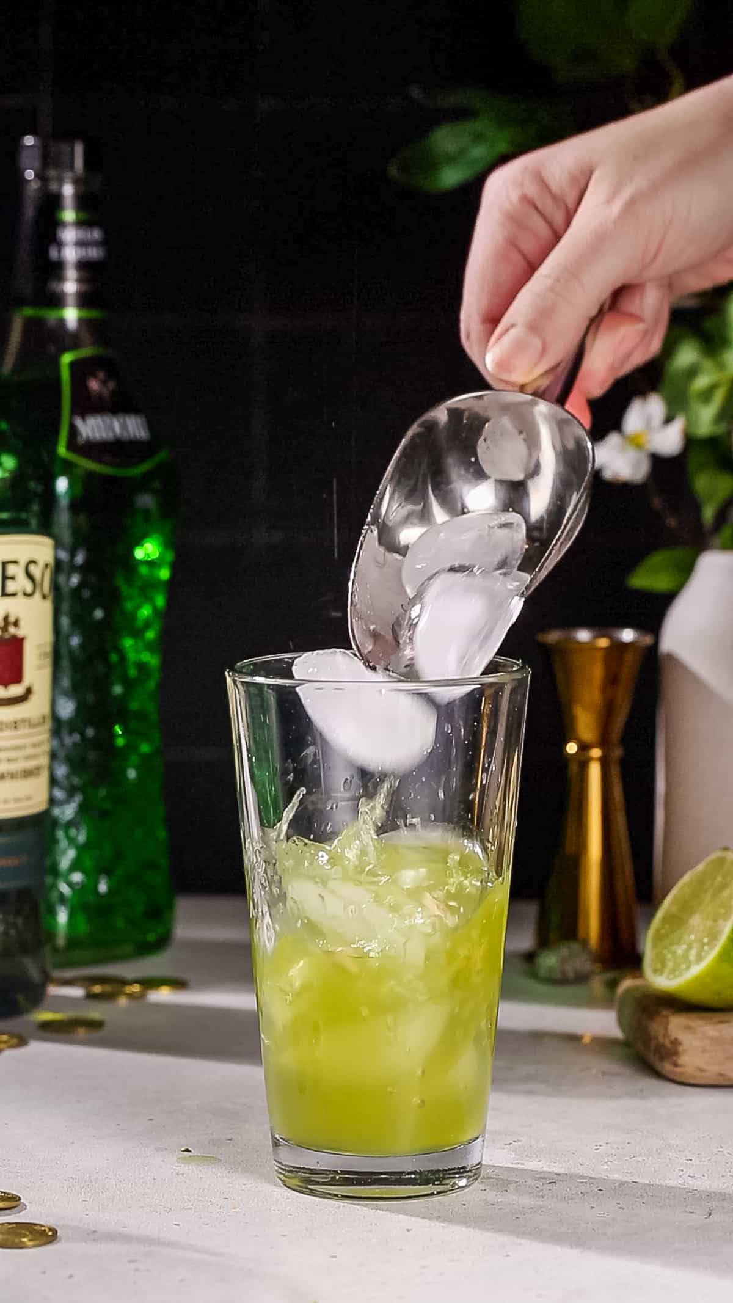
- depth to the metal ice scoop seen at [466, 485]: 77.7 cm.
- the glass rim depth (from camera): 67.5 cm.
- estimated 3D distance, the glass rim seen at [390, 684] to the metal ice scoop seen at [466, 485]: 12.1 cm.
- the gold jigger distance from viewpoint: 91.4 cm.
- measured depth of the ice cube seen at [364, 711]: 67.7 cm.
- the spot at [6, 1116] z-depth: 76.2 cm.
